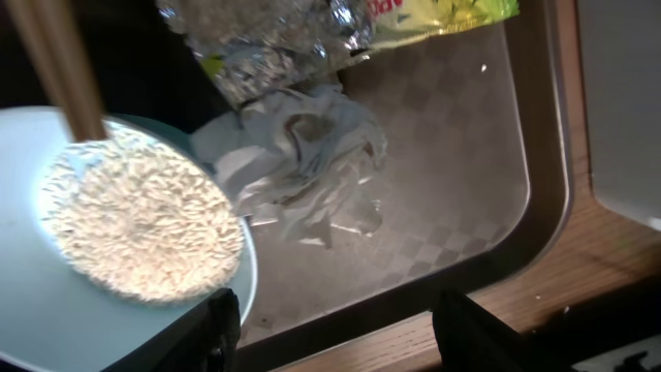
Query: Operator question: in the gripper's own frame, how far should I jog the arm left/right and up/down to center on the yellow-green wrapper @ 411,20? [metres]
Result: right by 0.032m; up by 0.073m
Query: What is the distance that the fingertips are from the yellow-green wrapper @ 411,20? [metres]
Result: around 0.111m
